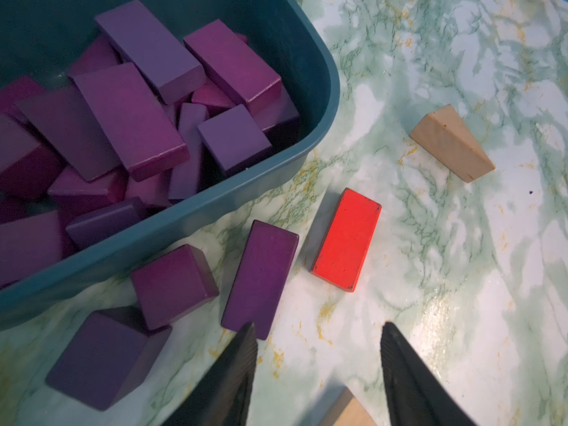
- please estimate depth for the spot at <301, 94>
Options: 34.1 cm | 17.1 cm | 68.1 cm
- 17.1 cm
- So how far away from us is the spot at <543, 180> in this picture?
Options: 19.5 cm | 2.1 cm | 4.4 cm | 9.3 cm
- 19.5 cm
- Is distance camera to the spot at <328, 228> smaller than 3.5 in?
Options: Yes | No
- No
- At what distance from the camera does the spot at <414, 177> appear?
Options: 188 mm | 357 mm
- 188 mm
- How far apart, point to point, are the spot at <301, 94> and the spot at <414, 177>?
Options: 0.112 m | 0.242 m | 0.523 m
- 0.112 m
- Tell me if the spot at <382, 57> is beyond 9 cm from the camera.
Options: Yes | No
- Yes
